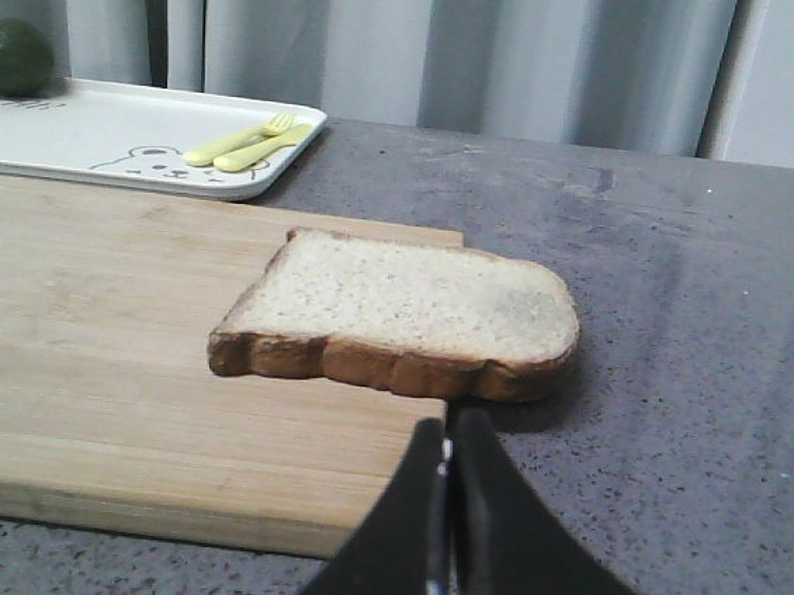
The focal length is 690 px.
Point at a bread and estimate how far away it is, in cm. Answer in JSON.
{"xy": [408, 312], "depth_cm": 27.9}
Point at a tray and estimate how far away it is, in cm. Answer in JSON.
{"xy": [100, 134], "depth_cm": 55.7}
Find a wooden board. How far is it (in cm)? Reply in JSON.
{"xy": [127, 363], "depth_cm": 25.7}
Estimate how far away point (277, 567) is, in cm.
20.0
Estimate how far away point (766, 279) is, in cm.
44.2
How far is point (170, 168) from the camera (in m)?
0.50
